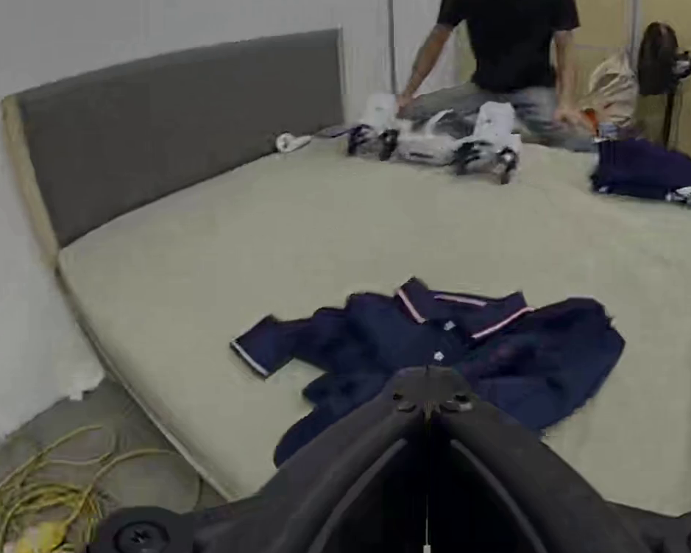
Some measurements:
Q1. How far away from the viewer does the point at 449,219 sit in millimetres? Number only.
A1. 838

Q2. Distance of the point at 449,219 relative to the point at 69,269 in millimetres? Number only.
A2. 843

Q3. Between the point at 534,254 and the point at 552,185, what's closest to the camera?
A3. point at 534,254

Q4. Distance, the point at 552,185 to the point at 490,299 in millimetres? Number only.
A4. 523

